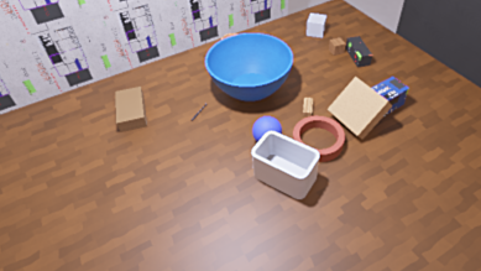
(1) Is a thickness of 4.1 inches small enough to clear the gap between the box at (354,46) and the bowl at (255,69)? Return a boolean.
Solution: True
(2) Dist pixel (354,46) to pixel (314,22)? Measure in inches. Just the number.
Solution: 5.1
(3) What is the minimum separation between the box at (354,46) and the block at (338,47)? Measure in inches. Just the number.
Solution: 0.4
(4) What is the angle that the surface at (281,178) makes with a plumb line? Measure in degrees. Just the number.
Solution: 0
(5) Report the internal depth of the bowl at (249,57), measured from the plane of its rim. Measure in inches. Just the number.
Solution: 3.1
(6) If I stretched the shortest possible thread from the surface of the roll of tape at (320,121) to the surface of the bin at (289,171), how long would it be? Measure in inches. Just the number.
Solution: 0.8
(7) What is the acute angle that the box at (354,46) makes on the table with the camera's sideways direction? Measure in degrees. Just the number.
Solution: 80
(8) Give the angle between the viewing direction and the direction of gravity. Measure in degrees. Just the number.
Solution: 42
